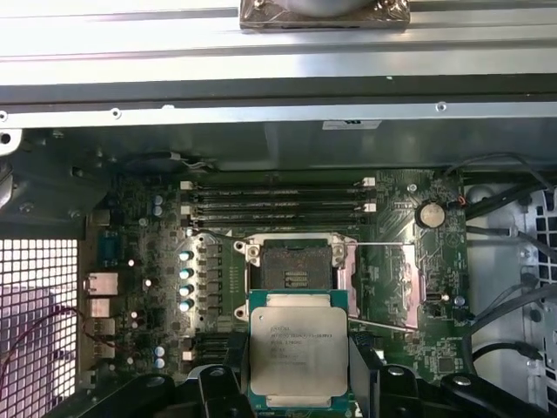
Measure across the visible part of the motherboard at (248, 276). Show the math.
Physical size ≈ 30.2 cm
Edges: (89, 276), (466, 276)
Size in pixels = 466 - 89 = 377 px
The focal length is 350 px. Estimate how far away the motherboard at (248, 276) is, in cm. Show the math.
Depth = focal length · physical size / size in pixels = 350 · 30.2 / 377 = 28.0 cm
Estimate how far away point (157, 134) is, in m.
0.20
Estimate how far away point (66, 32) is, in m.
0.32
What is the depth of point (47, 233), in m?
0.22
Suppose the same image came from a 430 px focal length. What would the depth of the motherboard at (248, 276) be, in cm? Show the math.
Depth = focal length · physical size / size in pixels = 430 · 30.2 / 377 = 34.4 cm
